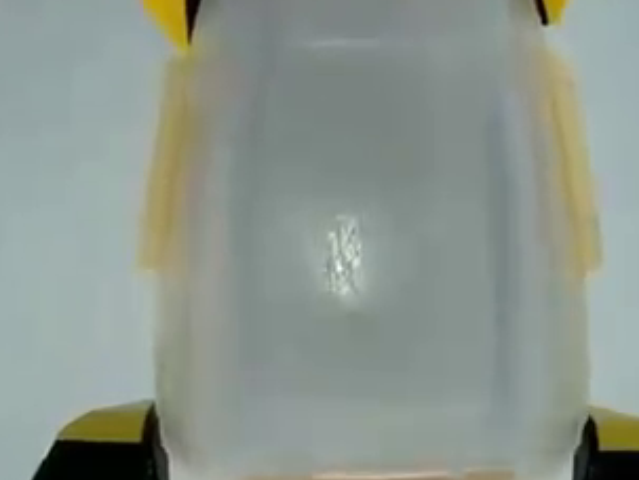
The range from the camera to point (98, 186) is 0.20 meters.
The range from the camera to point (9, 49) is 0.23 meters.
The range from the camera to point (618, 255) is 0.16 meters.
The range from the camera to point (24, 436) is 0.17 meters.
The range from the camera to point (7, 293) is 0.19 meters.
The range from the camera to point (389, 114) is 0.17 meters.
